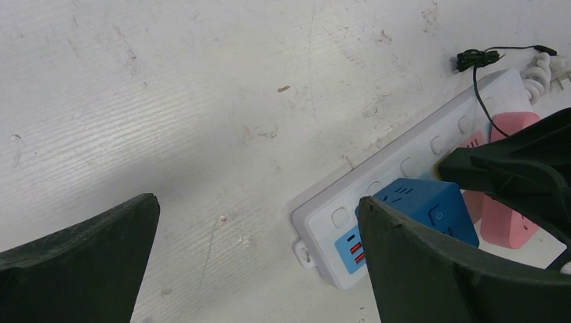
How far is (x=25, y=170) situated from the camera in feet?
0.733

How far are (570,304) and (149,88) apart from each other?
26.3cm

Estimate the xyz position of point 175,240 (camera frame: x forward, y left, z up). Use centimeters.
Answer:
(26.4, 8.7, -6.2)

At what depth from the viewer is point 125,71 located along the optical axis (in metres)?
0.249

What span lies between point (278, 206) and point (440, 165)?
15.7cm

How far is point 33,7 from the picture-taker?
22.5 cm

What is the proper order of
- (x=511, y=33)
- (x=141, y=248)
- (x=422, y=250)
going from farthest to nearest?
(x=511, y=33) > (x=141, y=248) > (x=422, y=250)

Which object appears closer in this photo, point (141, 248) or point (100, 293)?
point (100, 293)

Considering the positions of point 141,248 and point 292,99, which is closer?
point 141,248

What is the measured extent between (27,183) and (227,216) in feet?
0.478

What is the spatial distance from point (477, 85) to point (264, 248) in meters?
0.293

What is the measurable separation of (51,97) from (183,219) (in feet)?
0.424

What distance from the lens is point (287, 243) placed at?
303 mm

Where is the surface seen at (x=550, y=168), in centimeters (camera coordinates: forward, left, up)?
(21.2, -16.1, -0.4)

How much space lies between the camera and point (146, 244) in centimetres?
13.4

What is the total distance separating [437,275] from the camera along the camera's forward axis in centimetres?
8.2

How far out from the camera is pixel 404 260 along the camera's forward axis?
0.101m

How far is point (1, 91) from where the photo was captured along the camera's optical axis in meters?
0.218

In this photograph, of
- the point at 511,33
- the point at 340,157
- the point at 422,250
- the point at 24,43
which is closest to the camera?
the point at 422,250

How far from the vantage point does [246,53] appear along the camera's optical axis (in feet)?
0.942

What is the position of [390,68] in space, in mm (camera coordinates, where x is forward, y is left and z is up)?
(347, -105, 94)

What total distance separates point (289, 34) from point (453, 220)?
0.204m

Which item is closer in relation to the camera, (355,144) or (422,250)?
(422,250)
